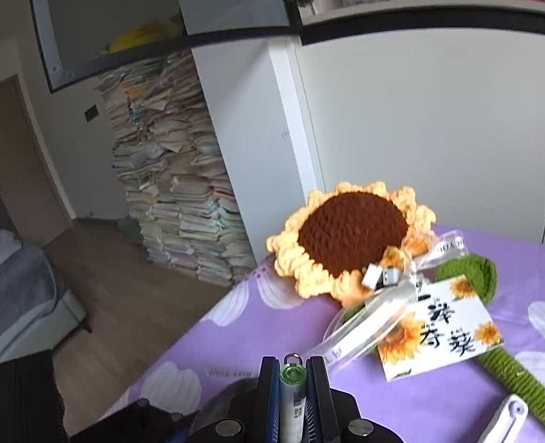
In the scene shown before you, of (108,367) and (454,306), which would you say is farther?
(108,367)

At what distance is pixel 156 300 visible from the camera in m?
1.37

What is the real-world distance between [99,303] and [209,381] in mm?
1503

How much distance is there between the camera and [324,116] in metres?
0.68

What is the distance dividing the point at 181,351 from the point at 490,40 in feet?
2.18

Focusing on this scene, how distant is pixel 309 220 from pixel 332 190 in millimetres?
395

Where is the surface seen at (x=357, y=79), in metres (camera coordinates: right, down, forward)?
(0.163, -0.293, 0.587)

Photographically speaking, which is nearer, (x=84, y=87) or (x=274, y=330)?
(x=274, y=330)

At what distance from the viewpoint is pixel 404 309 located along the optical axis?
241mm

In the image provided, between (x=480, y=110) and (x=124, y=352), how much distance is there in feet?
4.45

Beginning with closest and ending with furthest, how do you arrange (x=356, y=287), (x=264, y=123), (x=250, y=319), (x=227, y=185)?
(x=356, y=287) < (x=250, y=319) < (x=264, y=123) < (x=227, y=185)

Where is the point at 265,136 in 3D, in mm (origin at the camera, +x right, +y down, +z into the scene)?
(-17, -195, 720)

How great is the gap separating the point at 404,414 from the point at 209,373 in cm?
19.0

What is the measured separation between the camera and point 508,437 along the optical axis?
13.6cm

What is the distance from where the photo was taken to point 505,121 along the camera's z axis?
0.44m

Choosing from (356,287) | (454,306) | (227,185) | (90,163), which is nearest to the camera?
(454,306)

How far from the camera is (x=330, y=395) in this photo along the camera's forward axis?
3.18 inches

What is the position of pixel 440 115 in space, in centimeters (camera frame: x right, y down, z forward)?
(30.6, -21.2, 51.9)

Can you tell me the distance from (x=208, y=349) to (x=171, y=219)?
1.11 metres

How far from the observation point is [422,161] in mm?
589

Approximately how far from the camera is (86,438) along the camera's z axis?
12.7cm

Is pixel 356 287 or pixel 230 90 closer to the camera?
pixel 356 287

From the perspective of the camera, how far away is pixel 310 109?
0.69m
